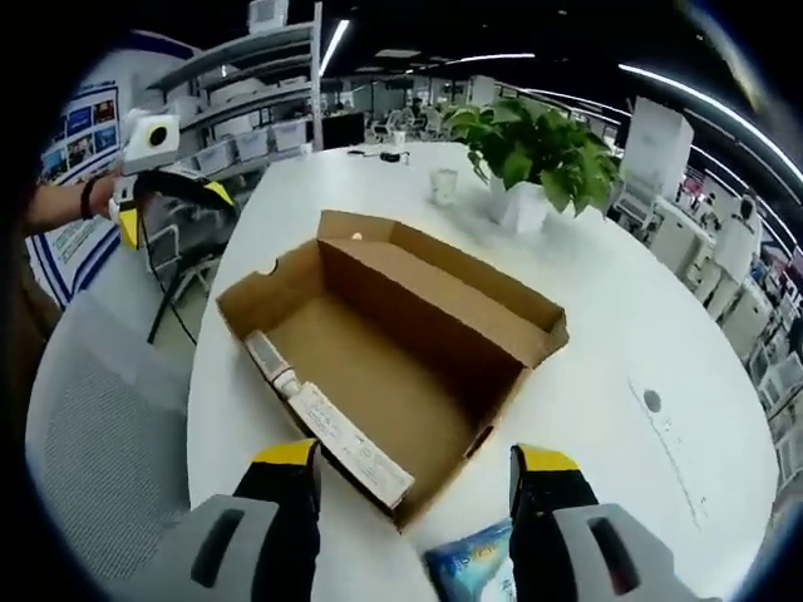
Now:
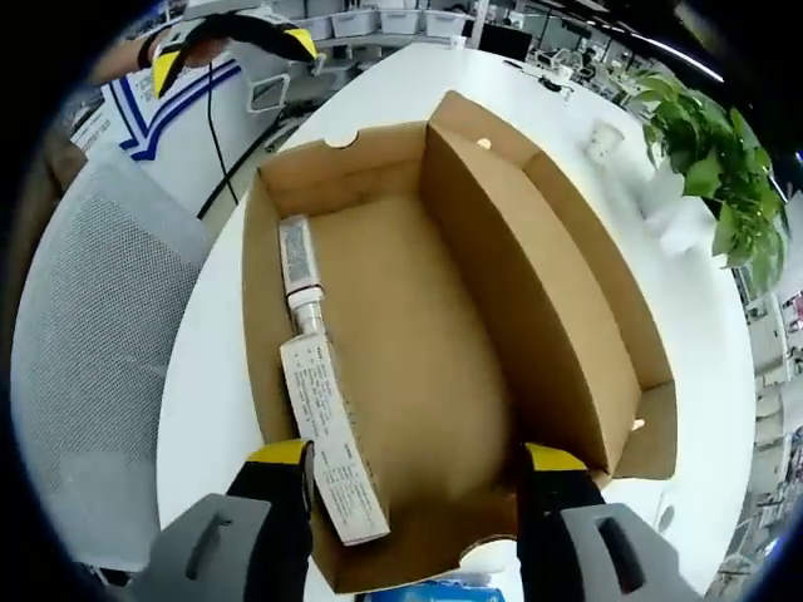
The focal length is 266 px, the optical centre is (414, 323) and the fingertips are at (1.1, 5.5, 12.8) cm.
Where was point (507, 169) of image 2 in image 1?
[380, 246]
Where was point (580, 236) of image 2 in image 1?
[453, 268]
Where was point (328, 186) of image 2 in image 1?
[268, 303]
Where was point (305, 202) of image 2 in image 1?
[256, 319]
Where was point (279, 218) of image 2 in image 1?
[240, 338]
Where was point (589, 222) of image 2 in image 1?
[455, 255]
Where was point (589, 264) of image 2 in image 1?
[469, 284]
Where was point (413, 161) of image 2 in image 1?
[317, 267]
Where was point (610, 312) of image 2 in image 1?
[499, 304]
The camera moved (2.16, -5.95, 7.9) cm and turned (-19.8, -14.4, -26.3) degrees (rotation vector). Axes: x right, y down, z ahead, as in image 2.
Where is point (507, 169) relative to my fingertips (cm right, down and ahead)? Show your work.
Match in image 1: (380, 246)
Lens distortion: too large to triangulate
Estimated depth ~ 22.2 cm
Right of the camera ~ 9.2 cm
Down from the camera ~ -15.4 cm
Offset = (right, down, depth) - fingertips = (9.2, -15.4, 22.2) - (1.1, 5.5, 12.8) = (8.1, -20.9, 9.4) cm
Between the fingers? no
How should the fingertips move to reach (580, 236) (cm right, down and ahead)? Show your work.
Match in image 1: (453, 268)
Lens distortion: too large to triangulate
Estimated depth ~ 22.9 cm
Right of the camera ~ 17.3 cm
Down from the camera ~ -9.2 cm
Offset = (right, down, depth) - fingertips = (17.3, -9.2, 22.9) - (1.1, 5.5, 12.8) = (16.2, -14.7, 10.1) cm
Between the fingers? no
